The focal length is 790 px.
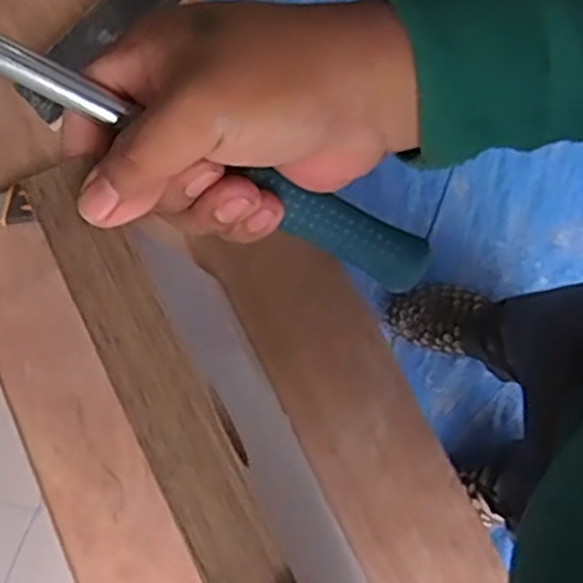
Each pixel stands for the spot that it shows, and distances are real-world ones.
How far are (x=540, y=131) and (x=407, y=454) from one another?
17.85 inches

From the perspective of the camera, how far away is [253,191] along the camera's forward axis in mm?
284

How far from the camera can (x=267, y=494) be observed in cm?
70.1

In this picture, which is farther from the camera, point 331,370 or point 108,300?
point 331,370

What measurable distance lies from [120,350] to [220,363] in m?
0.42

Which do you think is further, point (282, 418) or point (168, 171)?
point (282, 418)

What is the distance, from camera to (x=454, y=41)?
263mm

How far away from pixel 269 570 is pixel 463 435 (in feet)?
3.53

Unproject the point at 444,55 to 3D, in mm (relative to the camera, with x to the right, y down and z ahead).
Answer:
(52, -81, 266)

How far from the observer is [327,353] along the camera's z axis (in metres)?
0.70

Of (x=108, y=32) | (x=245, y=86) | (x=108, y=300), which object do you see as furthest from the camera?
(x=108, y=32)

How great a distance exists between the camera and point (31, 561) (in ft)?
2.16

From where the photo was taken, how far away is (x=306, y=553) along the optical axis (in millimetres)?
702

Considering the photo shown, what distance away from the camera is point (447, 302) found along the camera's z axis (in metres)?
1.28

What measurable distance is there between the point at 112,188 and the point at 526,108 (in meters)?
0.15

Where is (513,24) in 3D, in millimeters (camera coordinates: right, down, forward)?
(74, -89, 261)

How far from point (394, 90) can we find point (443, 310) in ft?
3.37

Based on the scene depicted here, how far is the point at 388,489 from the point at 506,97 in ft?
1.59

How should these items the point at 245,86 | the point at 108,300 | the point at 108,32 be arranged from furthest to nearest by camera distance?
the point at 108,32 > the point at 108,300 > the point at 245,86

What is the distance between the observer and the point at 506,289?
1.32 m

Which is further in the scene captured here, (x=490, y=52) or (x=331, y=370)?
(x=331, y=370)

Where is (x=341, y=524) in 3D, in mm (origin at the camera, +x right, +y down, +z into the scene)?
(40, 196, 704)

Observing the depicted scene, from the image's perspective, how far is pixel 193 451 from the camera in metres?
0.28
